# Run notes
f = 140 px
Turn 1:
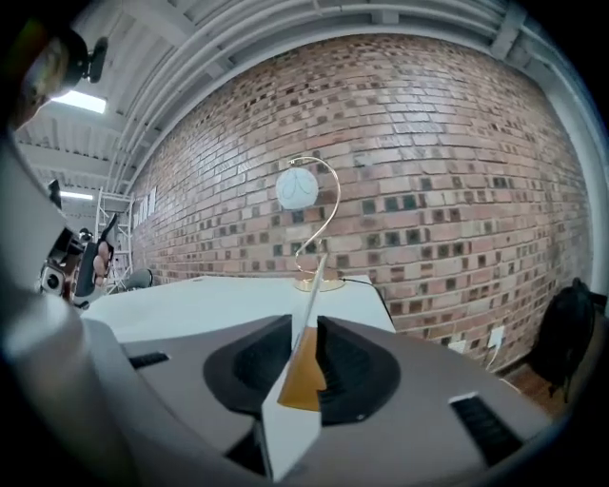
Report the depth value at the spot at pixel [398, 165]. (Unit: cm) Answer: The spot at pixel [398, 165] is at a depth of 43.1 centimeters.
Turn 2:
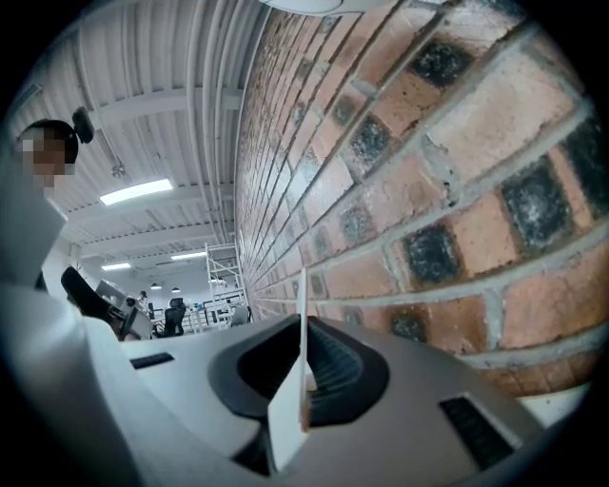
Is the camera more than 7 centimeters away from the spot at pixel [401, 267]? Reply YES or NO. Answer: YES
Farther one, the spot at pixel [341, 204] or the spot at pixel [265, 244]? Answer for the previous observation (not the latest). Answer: Of the spot at pixel [341, 204] and the spot at pixel [265, 244], the camera is farther from the spot at pixel [265, 244].
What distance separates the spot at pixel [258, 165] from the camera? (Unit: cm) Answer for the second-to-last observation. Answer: In camera coordinates, the spot at pixel [258, 165] has a depth of 61.5 centimeters.
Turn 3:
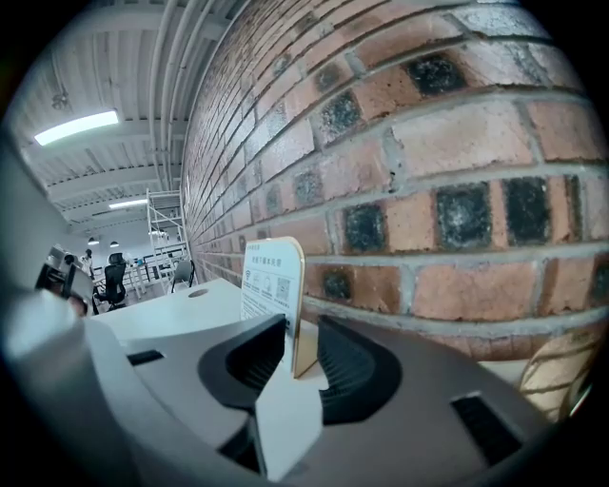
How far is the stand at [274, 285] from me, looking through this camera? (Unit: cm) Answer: The distance from the camera to the stand at [274, 285] is 13.3 centimeters.
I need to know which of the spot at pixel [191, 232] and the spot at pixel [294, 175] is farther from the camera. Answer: Comparing how far the spot at pixel [191, 232] and the spot at pixel [294, 175] are from the camera, the farther is the spot at pixel [191, 232].
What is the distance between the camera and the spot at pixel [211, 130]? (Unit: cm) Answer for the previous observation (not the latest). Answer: The range from the camera to the spot at pixel [211, 130] is 117.8 centimeters.
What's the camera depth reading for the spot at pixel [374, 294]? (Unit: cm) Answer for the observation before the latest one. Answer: In camera coordinates, the spot at pixel [374, 294] has a depth of 14.2 centimeters.
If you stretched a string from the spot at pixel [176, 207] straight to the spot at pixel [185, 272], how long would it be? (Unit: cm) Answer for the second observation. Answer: The direct distance between the spot at pixel [176, 207] and the spot at pixel [185, 272] works out to 363.3 centimeters.
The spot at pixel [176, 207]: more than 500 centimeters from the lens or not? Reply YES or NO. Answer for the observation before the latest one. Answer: NO
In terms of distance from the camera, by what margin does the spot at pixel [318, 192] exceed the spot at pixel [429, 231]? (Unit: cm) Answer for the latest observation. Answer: Along the optical axis, the spot at pixel [318, 192] is offset behind the spot at pixel [429, 231] by 6.7 centimeters.
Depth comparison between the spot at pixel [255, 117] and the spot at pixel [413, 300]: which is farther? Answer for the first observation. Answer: Of the spot at pixel [255, 117] and the spot at pixel [413, 300], the one farther from the camera is the spot at pixel [255, 117].
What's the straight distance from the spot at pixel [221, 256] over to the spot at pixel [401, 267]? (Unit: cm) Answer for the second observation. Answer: As the crow flies, the spot at pixel [221, 256] to the spot at pixel [401, 267] is 373.3 centimeters.
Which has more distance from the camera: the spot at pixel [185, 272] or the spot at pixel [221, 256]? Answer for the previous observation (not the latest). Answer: Given the spot at pixel [221, 256] and the spot at pixel [185, 272], the farther one from the lens is the spot at pixel [185, 272].
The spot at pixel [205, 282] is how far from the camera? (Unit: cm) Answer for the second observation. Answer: The spot at pixel [205, 282] has a depth from the camera of 513.6 centimeters.
